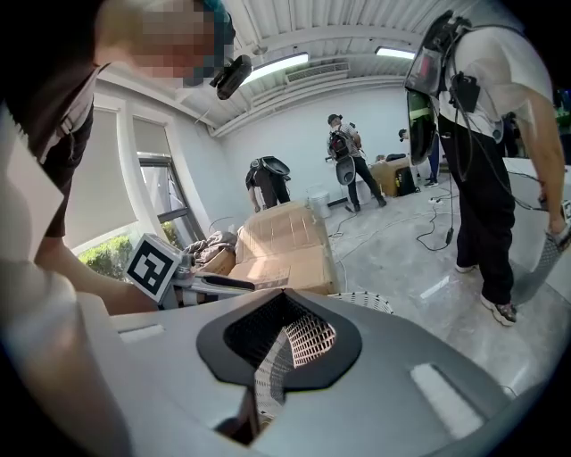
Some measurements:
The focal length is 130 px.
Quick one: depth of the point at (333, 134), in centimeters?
Roughly 175.9 centimeters from the viewpoint.
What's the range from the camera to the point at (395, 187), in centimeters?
The depth is 200.8 centimeters.
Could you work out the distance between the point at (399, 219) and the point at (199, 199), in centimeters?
268.5 centimeters or so.
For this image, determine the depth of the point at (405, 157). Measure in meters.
Its depth is about 1.849 meters.
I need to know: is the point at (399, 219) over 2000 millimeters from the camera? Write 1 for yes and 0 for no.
0
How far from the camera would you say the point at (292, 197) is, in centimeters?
It's roughly 303.8 centimeters from the lens.
